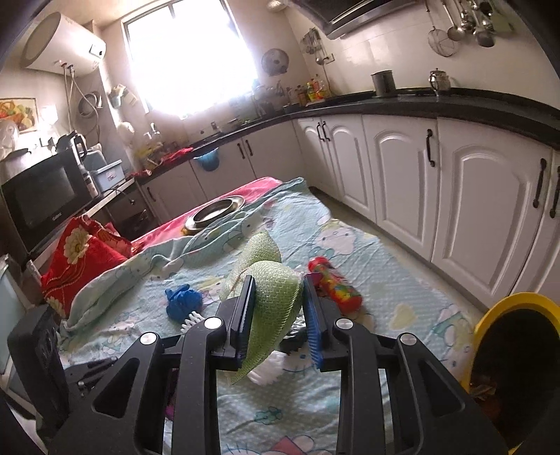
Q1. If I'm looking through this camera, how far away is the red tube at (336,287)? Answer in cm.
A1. 25.0

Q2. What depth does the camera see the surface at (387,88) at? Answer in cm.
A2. 86.6

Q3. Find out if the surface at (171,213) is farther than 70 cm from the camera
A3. yes

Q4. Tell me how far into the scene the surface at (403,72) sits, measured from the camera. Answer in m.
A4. 0.884

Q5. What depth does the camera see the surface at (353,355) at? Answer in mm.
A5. 59

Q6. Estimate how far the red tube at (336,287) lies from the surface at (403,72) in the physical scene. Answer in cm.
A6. 139.9

